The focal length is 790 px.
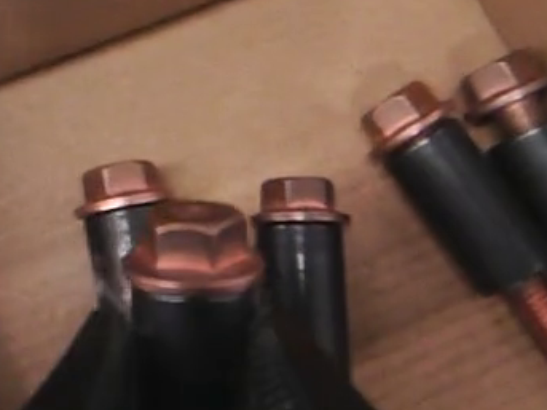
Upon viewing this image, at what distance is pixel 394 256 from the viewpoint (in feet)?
0.577

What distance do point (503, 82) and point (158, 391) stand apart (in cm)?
10.4

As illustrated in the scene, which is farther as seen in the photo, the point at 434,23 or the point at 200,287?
the point at 434,23

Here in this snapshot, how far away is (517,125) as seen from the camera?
0.167 metres

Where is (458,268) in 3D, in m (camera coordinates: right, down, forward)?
(0.039, 0.013, 0.178)

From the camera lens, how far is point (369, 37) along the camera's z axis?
0.591ft

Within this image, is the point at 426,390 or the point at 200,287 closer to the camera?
the point at 200,287

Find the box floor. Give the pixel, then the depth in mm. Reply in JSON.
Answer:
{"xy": [311, 66], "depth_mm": 177}

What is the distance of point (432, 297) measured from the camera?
17.6 centimetres

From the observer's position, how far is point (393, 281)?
0.175 m

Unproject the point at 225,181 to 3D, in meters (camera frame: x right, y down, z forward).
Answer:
(-0.010, -0.005, 0.171)

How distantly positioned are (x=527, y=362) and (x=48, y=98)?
0.383ft

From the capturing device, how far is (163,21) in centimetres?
17.4

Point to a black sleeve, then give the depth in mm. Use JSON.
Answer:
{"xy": [193, 393], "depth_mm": 102}

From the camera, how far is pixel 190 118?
0.562 feet

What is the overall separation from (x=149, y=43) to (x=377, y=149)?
0.055 metres

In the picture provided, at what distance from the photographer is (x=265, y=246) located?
0.157m

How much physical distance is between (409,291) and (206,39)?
0.070 metres
